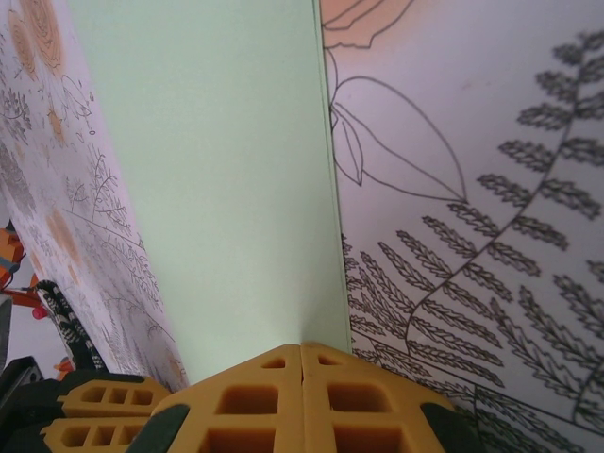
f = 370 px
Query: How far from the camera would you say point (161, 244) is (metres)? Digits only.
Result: 0.137
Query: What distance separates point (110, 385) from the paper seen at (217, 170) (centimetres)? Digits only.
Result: 16.2
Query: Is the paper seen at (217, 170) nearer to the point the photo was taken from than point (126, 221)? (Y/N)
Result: Y
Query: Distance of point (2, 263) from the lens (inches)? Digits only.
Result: 23.7
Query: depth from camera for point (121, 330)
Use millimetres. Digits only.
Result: 253
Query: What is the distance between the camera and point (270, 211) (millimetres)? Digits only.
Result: 82
